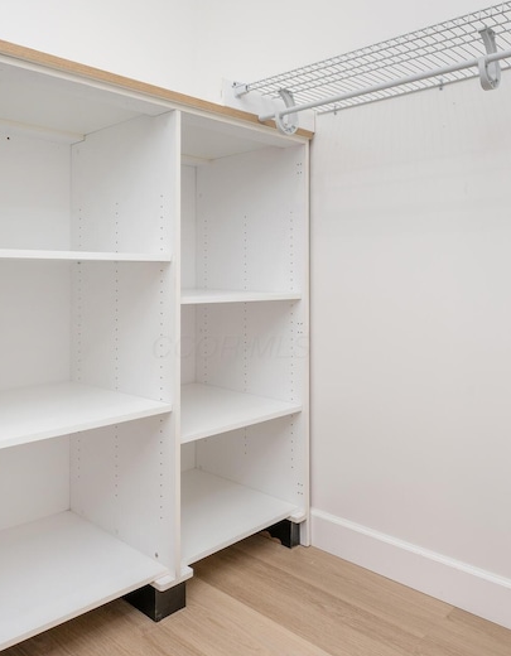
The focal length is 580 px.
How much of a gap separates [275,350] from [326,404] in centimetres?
27

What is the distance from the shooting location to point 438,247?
1.71 metres

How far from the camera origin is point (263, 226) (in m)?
2.10

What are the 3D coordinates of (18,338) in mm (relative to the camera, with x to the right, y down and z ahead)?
(-756, 35, 1807)

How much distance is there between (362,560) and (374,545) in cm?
8

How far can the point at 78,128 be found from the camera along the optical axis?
5.78 feet

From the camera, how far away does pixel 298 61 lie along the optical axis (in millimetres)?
2059

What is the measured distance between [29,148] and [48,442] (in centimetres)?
95

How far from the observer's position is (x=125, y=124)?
5.52 feet

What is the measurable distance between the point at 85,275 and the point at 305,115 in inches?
35.7

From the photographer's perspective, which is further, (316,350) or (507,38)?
(316,350)

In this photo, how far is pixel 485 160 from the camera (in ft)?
5.28

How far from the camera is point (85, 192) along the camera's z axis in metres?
1.85

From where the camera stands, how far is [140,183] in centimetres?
164

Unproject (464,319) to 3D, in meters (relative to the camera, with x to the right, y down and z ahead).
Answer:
(0.59, -0.02, 1.66)

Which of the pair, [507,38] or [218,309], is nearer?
[507,38]

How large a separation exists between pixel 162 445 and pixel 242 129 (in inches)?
38.3

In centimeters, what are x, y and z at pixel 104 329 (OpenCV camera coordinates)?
(-48, 1, 180)

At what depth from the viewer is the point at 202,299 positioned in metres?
1.64

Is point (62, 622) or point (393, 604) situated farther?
point (393, 604)

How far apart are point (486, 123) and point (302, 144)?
60 centimetres

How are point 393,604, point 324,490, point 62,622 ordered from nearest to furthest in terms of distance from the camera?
point 62,622 → point 393,604 → point 324,490

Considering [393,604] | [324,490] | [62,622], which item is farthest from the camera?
[324,490]
